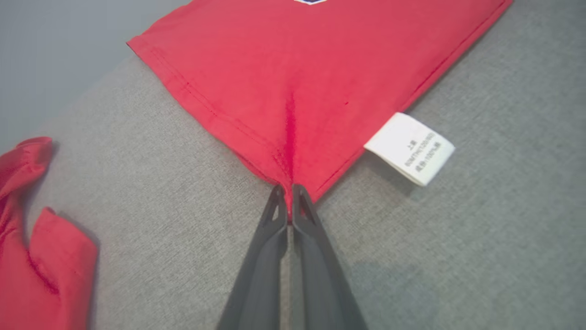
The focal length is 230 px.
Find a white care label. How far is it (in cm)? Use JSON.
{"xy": [415, 150], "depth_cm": 9.6}
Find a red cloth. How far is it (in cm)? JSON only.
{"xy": [47, 271], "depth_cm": 12.6}
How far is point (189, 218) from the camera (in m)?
0.133
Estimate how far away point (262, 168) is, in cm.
12.2
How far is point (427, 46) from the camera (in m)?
0.137
